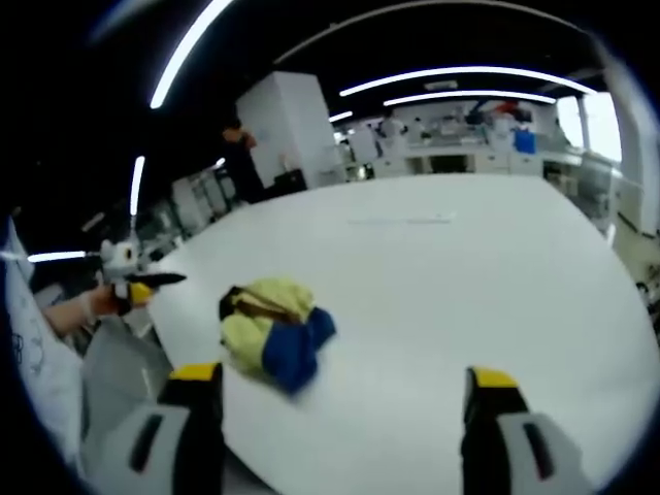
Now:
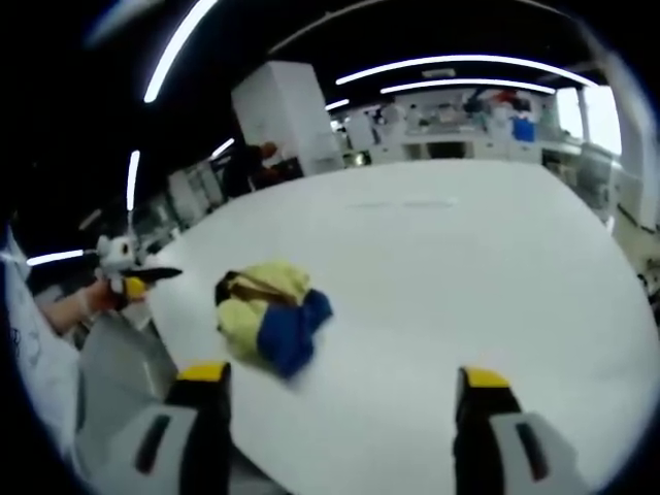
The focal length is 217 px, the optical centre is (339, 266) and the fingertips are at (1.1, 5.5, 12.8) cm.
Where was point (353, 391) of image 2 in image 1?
[356, 407]
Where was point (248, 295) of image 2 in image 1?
[252, 312]
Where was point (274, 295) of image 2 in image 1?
[279, 313]
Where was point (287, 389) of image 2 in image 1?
[290, 404]
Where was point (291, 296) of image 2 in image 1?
[295, 314]
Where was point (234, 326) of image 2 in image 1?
[239, 343]
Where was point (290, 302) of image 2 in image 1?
[295, 321]
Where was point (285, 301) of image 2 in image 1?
[289, 319]
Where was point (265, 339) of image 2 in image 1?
[270, 356]
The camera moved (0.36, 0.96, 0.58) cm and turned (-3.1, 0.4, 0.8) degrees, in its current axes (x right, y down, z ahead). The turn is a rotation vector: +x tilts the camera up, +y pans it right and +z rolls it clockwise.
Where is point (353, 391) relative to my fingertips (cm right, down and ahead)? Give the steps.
Same point in image 1: (356, 407)
Lens distortion: too large to triangulate
Depth by eye: about 18.6 cm
Right of the camera: about 1.3 cm
Down from the camera: about 12.1 cm
From the fingertips = (right, down, depth) - fingertips = (1.3, 12.1, 18.6) - (1.1, 5.5, 12.8) = (0.2, 6.6, 5.8) cm
If I closed now, would that point be between the fingertips? no
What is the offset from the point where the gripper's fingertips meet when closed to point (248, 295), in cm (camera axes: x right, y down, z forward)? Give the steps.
Same point in image 1: (252, 312)
Lens distortion: small
With the camera's turn undone = (252, 312) rotated by (3.1, -0.4, -0.8) degrees = (252, 301)
Disparity in y = 301 - 295 = 6 px, too small to triangulate
Depth by eye: about 27.5 cm
Right of the camera: about -12.5 cm
Down from the camera: about 3.9 cm
From the fingertips = (right, down, depth) - fingertips = (-12.5, 3.9, 27.5) - (1.1, 5.5, 12.8) = (-13.6, -1.6, 14.7) cm
If I closed now, would that point be between the fingertips? no
